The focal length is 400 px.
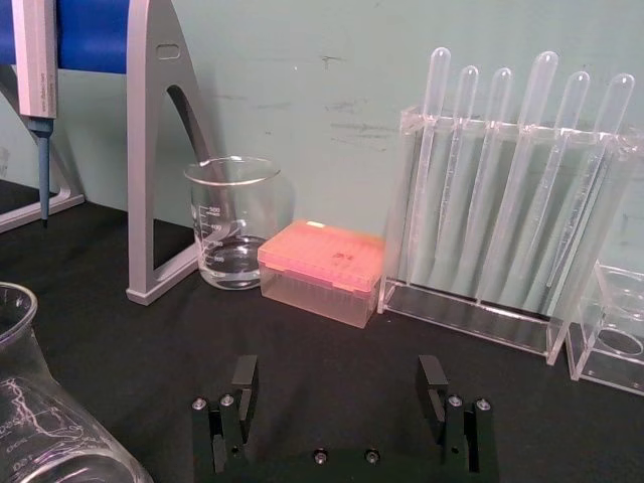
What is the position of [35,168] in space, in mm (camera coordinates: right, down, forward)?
(-459, -118, 635)

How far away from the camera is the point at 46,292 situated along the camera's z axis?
0.393 metres

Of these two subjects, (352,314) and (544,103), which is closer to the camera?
(544,103)

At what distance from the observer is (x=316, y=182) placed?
0.432 m

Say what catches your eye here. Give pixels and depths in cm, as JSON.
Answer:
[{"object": "flask", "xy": [40, 413], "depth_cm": 15.0}]

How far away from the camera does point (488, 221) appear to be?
36.9 cm

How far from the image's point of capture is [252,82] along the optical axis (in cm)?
41.3

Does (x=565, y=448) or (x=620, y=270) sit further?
(x=620, y=270)

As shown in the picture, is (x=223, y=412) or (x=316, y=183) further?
(x=316, y=183)

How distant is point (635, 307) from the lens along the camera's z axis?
0.295m

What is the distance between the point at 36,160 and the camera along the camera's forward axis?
0.624 m

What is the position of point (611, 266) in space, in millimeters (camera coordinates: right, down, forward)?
(255, 21, 343)

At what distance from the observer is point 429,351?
1.104 ft

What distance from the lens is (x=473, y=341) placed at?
34.8cm

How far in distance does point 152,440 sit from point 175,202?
33.9 centimetres

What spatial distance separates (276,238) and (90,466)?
0.257 meters

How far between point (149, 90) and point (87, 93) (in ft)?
0.854

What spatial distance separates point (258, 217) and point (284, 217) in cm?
8.5
